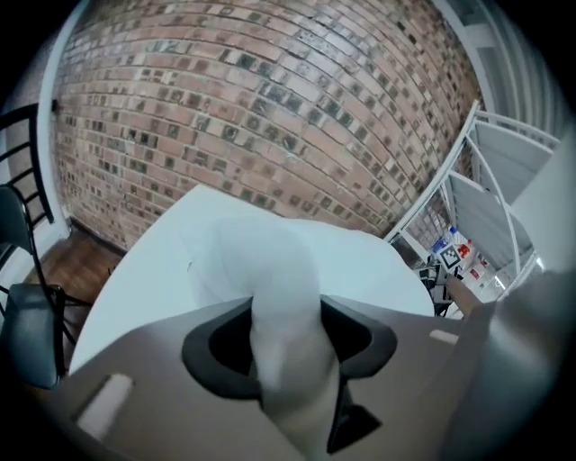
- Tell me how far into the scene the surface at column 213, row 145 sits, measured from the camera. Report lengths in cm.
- Its depth is about 39.1 cm.
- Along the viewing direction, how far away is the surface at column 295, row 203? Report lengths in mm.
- 562 mm from the camera.
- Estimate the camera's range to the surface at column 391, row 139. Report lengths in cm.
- Maybe 42.1 cm.
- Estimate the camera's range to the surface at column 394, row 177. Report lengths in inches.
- 20.7 in from the camera.
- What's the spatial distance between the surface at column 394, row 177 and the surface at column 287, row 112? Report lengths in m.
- ~0.552 m
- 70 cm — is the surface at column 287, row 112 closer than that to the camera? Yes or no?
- yes
